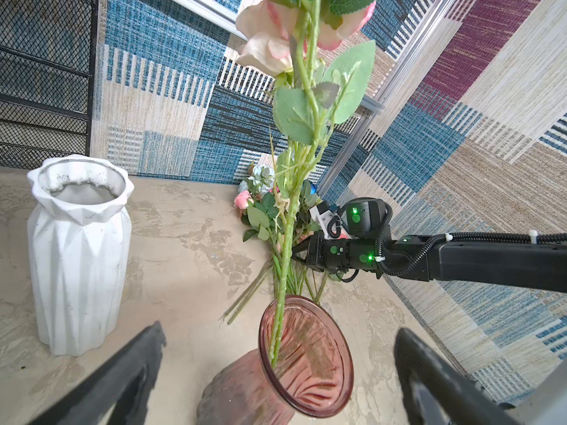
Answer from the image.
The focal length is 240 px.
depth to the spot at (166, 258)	0.46 metres
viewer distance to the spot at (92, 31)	0.39 metres
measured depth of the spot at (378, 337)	0.59 metres
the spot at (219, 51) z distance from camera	0.51 metres
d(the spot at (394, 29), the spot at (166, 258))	0.83 metres
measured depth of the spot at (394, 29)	0.68 metres
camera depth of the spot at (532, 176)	0.57 metres
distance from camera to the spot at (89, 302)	0.25 metres
